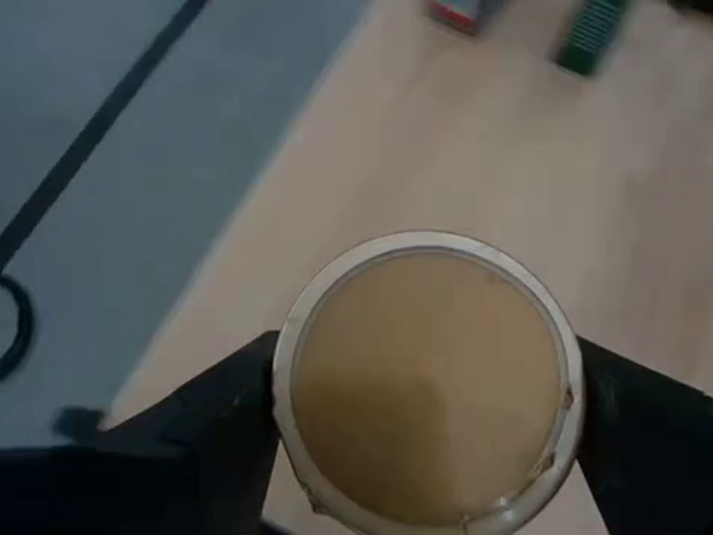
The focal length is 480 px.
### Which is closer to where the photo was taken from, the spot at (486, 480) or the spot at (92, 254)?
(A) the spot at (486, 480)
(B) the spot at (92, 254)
A

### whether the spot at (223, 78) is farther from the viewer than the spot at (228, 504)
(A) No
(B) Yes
B

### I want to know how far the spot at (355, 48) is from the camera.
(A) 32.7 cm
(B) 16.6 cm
A

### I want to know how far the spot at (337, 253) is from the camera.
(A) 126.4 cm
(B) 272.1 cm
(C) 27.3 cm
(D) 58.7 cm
C

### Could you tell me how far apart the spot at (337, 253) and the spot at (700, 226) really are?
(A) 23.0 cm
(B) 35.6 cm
B

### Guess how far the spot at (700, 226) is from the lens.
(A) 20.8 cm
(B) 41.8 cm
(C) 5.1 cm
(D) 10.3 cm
B

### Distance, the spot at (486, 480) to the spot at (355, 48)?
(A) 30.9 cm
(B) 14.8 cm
A

